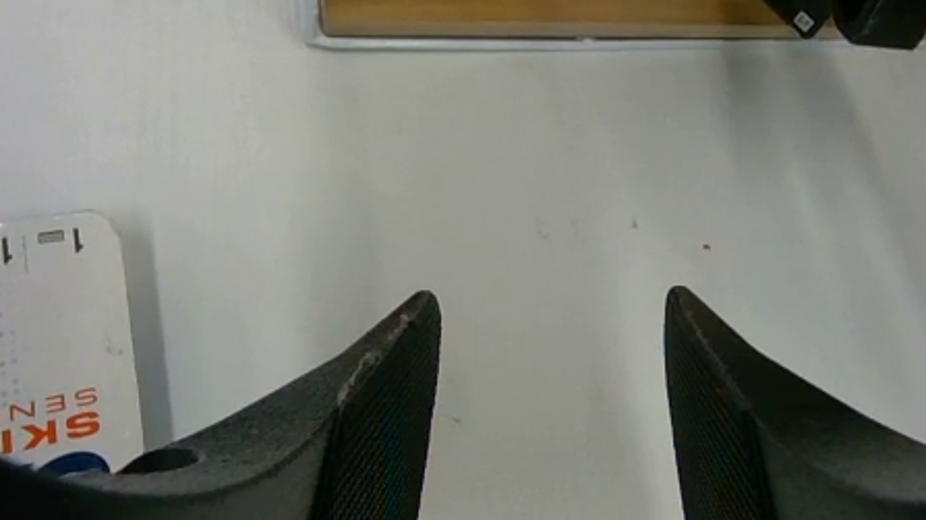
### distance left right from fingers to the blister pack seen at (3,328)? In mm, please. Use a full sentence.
Compared with the fingertips, the blister pack seen at (3,328) sits off to the side by 141 mm to the left.

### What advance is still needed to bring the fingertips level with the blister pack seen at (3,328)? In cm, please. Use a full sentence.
The along-axis distance from the fingertips to the blister pack seen at (3,328) works out to 2.8 cm.

